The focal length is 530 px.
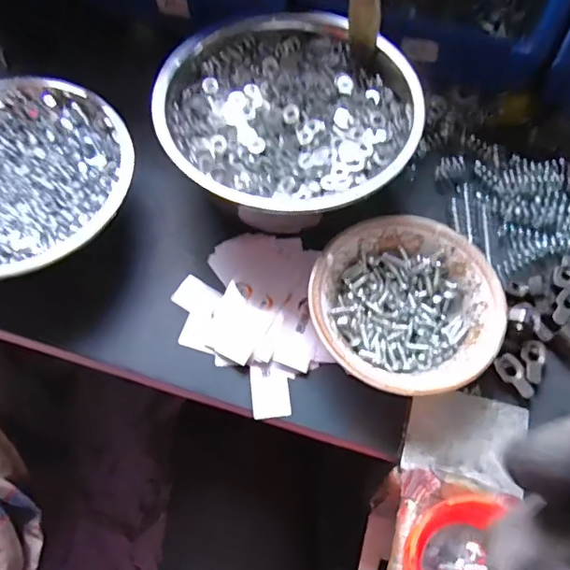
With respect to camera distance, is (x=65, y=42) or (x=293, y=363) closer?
(x=293, y=363)

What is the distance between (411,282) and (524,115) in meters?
0.20

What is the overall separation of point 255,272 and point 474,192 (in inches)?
7.39

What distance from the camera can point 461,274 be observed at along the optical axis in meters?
0.36

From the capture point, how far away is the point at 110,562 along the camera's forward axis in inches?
31.19

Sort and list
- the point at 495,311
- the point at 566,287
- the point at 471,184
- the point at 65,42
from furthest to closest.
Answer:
the point at 65,42 > the point at 471,184 > the point at 566,287 > the point at 495,311

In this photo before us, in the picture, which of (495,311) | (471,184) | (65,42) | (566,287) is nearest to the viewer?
(495,311)

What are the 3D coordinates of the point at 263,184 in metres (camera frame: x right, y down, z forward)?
(-0.015, -0.068, 0.357)

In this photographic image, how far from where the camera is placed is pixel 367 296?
356mm

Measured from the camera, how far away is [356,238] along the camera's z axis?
36.1 cm

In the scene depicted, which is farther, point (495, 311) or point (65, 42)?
point (65, 42)

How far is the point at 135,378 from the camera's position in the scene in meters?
0.36

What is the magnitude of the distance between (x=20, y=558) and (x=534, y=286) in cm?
48.2

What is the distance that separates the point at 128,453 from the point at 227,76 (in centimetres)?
65.1

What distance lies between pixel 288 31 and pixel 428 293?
0.788 ft

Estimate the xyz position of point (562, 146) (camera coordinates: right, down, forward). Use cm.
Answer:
(23.9, -11.9, 45.3)

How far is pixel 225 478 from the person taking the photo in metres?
0.45

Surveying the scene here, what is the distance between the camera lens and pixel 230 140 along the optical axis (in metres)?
0.38

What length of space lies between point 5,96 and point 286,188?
0.24m

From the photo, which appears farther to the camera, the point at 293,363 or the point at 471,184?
the point at 471,184

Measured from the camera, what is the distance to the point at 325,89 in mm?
390

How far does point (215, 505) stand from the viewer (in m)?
0.44

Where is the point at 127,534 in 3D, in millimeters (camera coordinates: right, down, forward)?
(-241, 382, 805)
